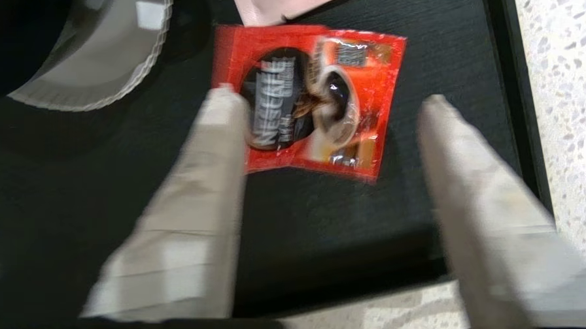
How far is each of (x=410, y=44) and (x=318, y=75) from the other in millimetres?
41

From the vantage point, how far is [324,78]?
6.91 inches

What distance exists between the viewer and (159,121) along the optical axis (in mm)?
203

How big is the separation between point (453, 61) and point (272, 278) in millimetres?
142

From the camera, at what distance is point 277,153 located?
0.19m

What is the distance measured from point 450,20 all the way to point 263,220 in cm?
12.8

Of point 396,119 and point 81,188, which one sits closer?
point 396,119

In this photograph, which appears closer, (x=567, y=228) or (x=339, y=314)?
(x=567, y=228)

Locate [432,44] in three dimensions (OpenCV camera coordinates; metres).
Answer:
(0.059, -0.051, 0.173)

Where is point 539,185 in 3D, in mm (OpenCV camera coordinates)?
(112, 10, 188)

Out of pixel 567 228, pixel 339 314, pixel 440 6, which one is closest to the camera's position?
pixel 440 6

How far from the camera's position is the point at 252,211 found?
0.21 metres

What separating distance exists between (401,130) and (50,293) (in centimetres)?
22.2

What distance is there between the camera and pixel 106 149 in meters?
0.21

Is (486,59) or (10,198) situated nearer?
(486,59)

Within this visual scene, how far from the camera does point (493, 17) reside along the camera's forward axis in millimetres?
168

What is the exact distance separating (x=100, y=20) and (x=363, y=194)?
14.2 centimetres

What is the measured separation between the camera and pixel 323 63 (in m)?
0.17

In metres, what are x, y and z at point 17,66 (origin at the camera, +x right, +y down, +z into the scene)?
(-0.086, -0.031, 0.130)

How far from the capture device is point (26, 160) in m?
0.22

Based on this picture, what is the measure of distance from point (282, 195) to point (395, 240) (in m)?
0.06

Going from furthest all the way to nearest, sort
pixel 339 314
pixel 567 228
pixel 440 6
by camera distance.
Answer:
1. pixel 339 314
2. pixel 567 228
3. pixel 440 6

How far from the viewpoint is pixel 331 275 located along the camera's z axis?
0.730 ft
